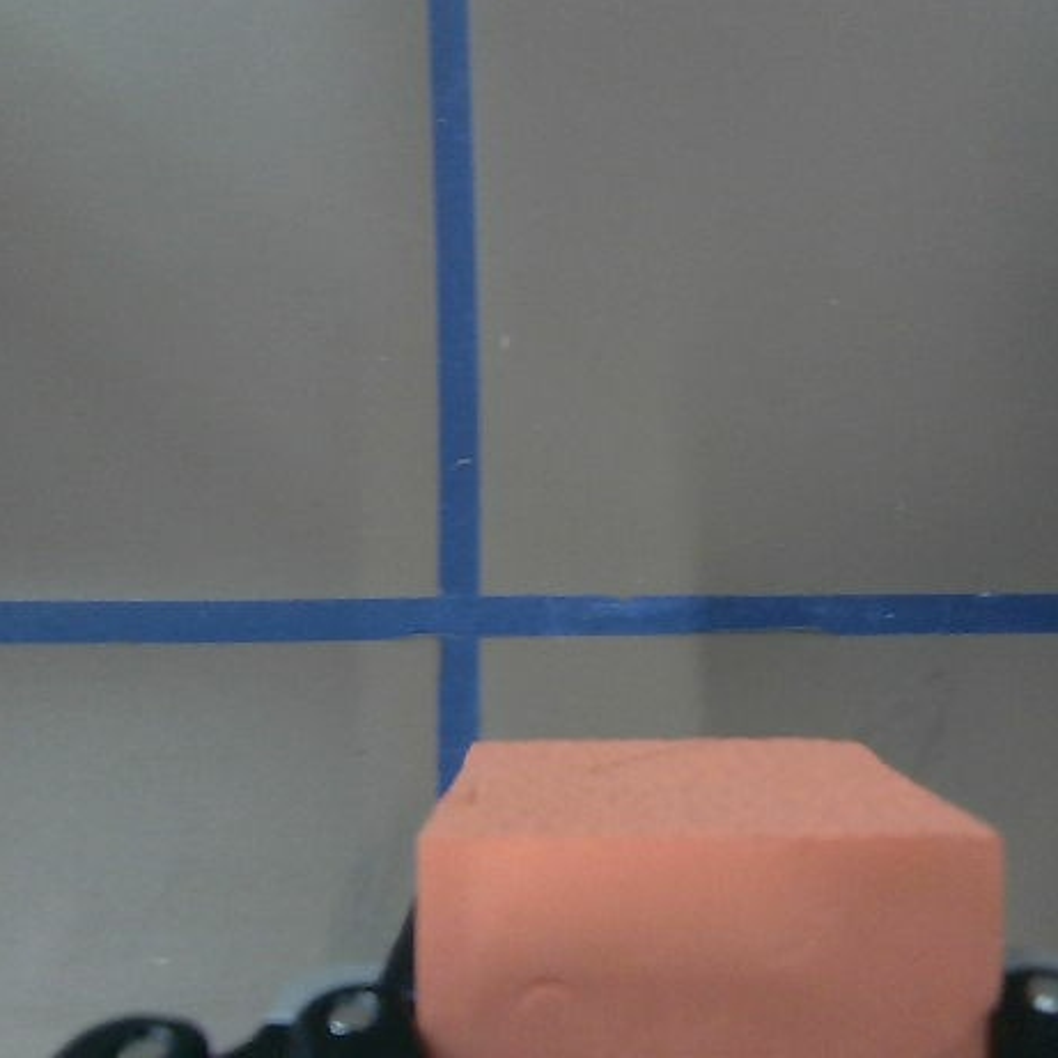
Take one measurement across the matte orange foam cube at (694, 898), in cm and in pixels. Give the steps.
True span ≈ 6.2 cm
Opposite edges: (418, 898), (1001, 898)
Apparent span = 1001 - 418 = 583 px
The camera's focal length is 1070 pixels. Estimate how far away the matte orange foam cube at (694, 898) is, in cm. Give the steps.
Distance from the camera = focal length × true span / apparent span = 1070 × 6.2 / 583 = 11.4 cm
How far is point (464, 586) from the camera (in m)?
0.26
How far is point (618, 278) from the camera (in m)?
0.26
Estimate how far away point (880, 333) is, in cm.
26.6
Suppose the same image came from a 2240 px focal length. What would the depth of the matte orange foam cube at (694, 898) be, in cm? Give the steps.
Distance from the camera = focal length × true span / apparent span = 2240 × 6.2 / 583 = 23.8 cm
